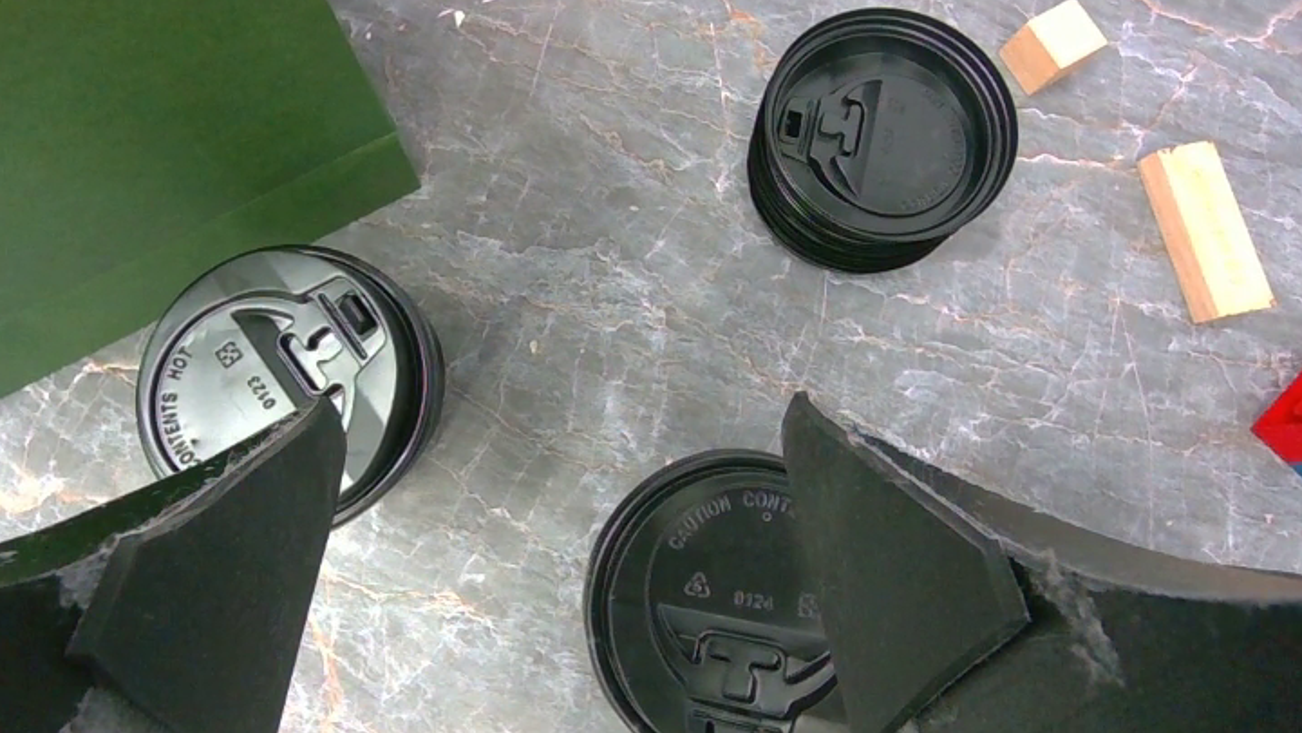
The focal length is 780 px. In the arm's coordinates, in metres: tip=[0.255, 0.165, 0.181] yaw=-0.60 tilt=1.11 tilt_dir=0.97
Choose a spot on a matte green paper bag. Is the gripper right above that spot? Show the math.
Matte green paper bag: pixel (96, 114)
Where the gripper would land: (566, 465)
Offset right in the image ≈ -0.115 m
Offset up in the image ≈ 0.078 m
Image right, in the arm's axes = (cos(yaw), sin(yaw)) = (cos(-0.60), sin(-0.60)) = (0.825, -0.565)
Image up, in the arm's axes = (-sin(yaw), cos(yaw)) = (0.565, 0.825)
Move = offset right * image right + offset up * image up = -0.115 * (0.825, -0.565) + 0.078 * (0.565, 0.825) = (-0.051, 0.129) m
Goal = tip + move = (0.255, 0.165) + (-0.051, 0.129) = (0.204, 0.294) m
Length of the move = sqrt((-0.051)^2 + 0.129^2) = 0.139 m
Lined up (within 0.02 m)? 0.139 >= 0.02, so no
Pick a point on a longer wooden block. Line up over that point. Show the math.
Longer wooden block: pixel (1208, 245)
Where the gripper would land: (566, 465)
Offset right in the image ≈ 0.268 m
Offset up in the image ≈ 0.089 m
Image right, in the arm's axes = (cos(yaw), sin(yaw)) = (cos(-0.60), sin(-0.60)) = (0.825, -0.565)
Image up, in the arm's axes = (-sin(yaw), cos(yaw)) = (0.565, 0.825)
Move = offset right * image right + offset up * image up = 0.268 * (0.825, -0.565) + 0.089 * (0.565, 0.825) = (0.271, -0.078) m
Goal = tip + move = (0.255, 0.165) + (0.271, -0.078) = (0.526, 0.087) m
Length of the move = sqrt(0.271^2 + (-0.078)^2) = 0.282 m
Lined up before the move (within 0.02 m)? 0.282 >= 0.02, so no
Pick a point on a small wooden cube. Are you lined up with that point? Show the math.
Small wooden cube: pixel (1055, 42)
Where the gripper would land: (566, 465)
Offset right in the image ≈ 0.208 m
Offset up in the image ≈ 0.175 m
Image right, in the arm's axes = (cos(yaw), sin(yaw)) = (cos(-0.60), sin(-0.60)) = (0.825, -0.565)
Image up, in the arm's axes = (-sin(yaw), cos(yaw)) = (0.565, 0.825)
Move = offset right * image right + offset up * image up = 0.208 * (0.825, -0.565) + 0.175 * (0.565, 0.825) = (0.270, 0.027) m
Goal = tip + move = (0.255, 0.165) + (0.270, 0.027) = (0.525, 0.192) m
Length of the move = sqrt(0.270^2 + 0.027^2) = 0.271 m
Lined up (within 0.02 m)? 0.271 >= 0.02, so no
